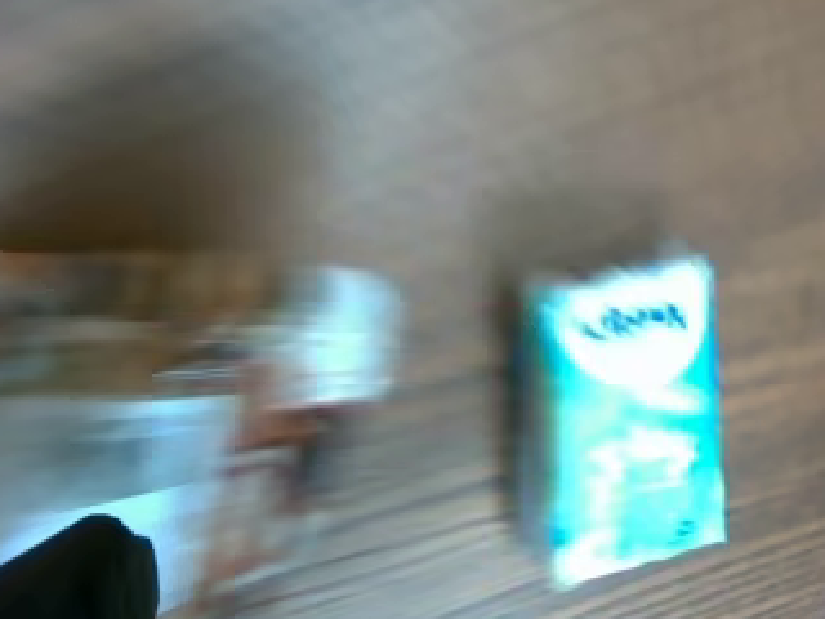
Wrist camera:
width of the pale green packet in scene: 5 centimetres
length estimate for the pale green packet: 7 centimetres
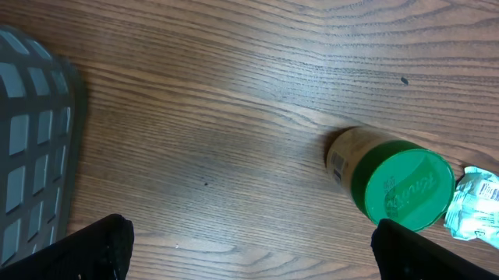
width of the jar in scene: 6 centimetres
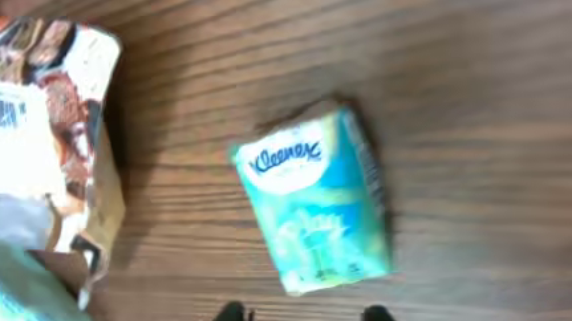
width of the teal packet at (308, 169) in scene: 5 centimetres
